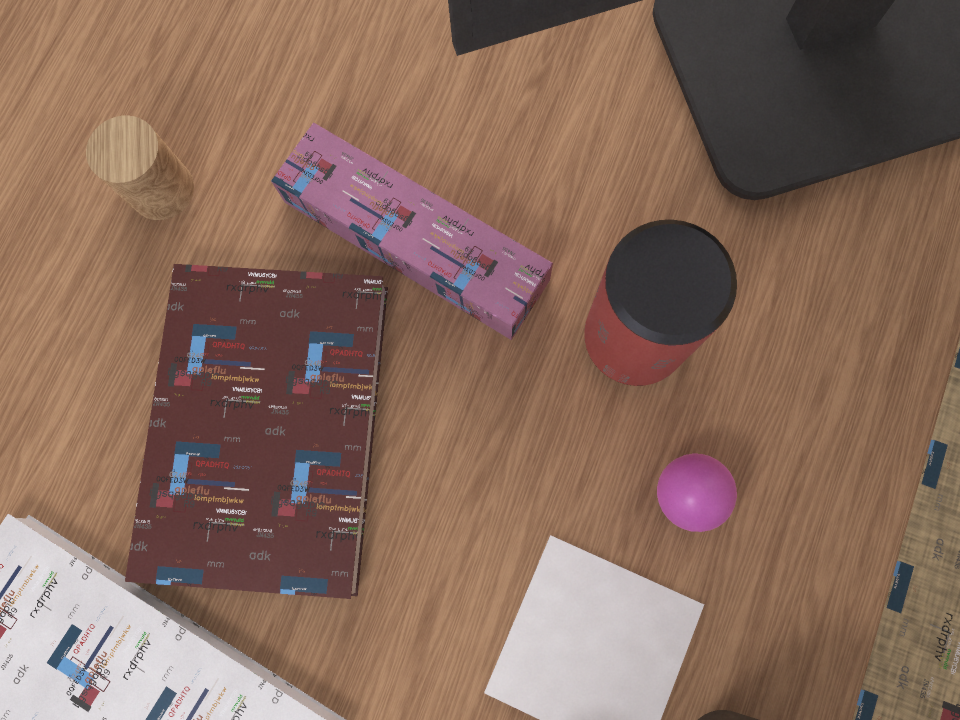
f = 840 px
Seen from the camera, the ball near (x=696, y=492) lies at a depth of 472 mm.
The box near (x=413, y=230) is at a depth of 519 mm.
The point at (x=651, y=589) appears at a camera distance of 503 mm.
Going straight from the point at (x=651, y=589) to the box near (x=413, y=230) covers 261 mm.
